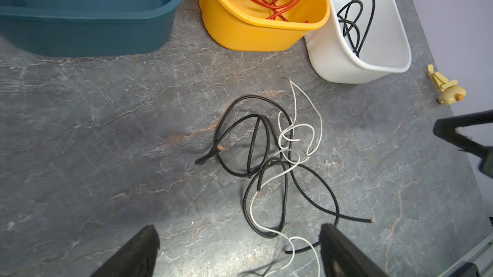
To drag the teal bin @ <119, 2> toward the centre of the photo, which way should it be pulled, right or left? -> Right.
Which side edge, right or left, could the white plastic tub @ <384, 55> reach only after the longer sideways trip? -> Left.
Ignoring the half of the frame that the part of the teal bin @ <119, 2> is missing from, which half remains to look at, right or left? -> Left.
